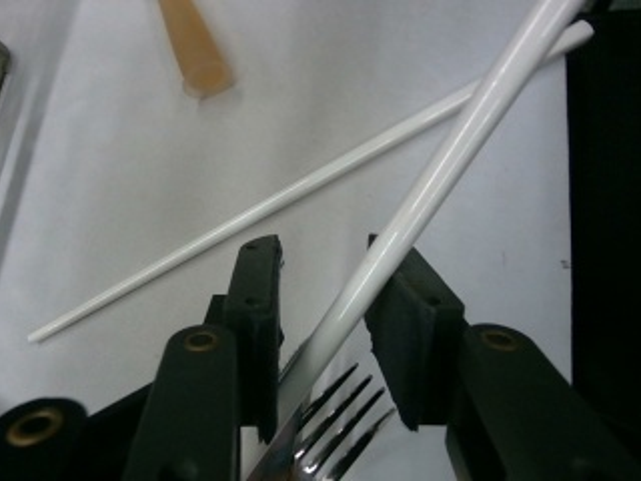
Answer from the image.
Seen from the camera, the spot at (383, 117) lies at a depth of 17.6 cm.
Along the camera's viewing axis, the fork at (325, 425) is 14.8 cm out.
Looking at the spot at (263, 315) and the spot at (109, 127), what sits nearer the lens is the spot at (263, 315).
